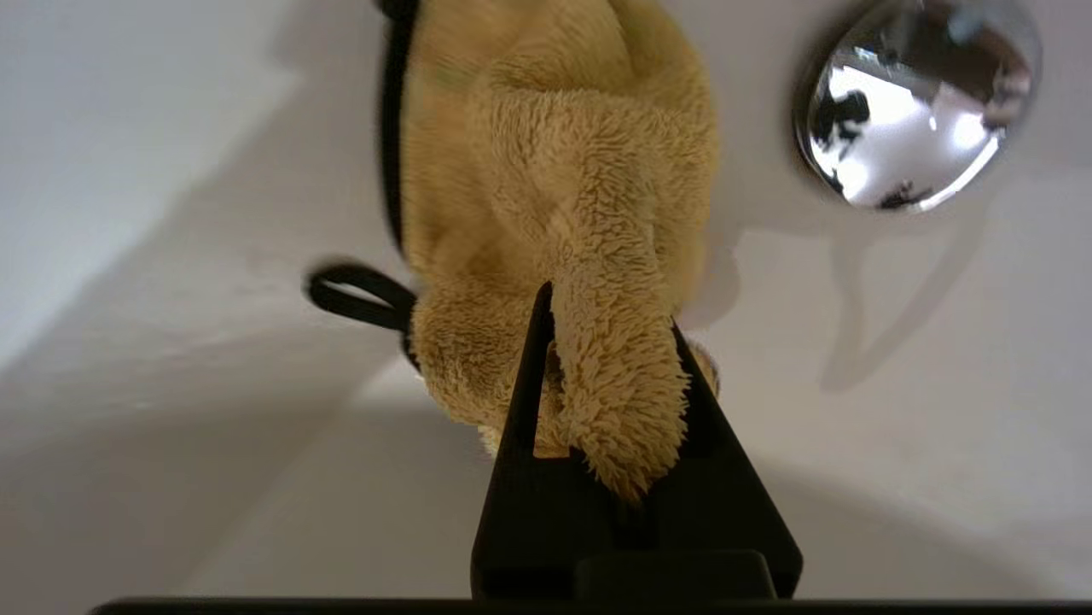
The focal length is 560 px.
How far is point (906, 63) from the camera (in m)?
0.18
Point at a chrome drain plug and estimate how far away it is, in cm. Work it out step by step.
Pixel: (917, 103)
Opposite edges: (794, 106), (1030, 106)
Span in the image = 1030 - 794 = 236 px
Physical span ≈ 7.7 cm
Depth = focal length × physical span / span in the image = 560 × 7.7 / 236 = 18.3 cm
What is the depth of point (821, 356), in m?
0.25
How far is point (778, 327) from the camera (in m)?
0.24
